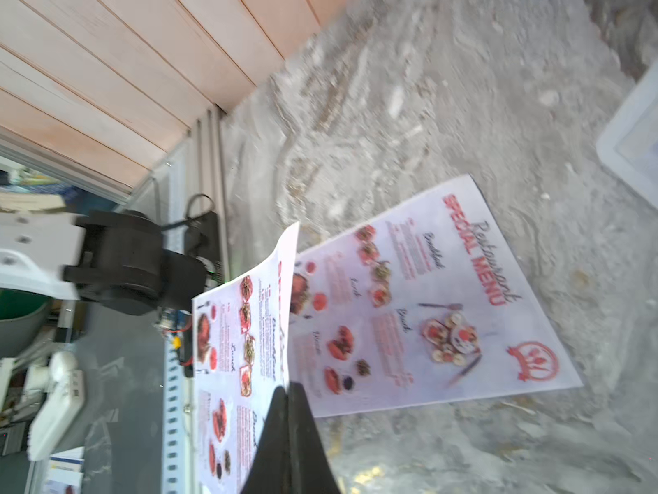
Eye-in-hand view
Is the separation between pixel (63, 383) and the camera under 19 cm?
No.

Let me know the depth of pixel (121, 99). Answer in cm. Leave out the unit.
42.1

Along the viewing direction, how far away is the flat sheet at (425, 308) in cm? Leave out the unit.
22.0

